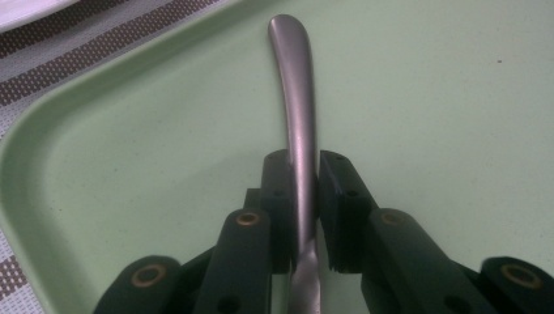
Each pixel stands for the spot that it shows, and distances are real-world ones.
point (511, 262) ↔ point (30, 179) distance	14.5 centimeters
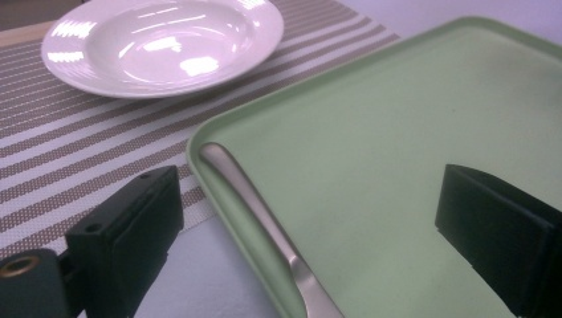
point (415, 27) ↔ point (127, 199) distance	37.9 centimeters
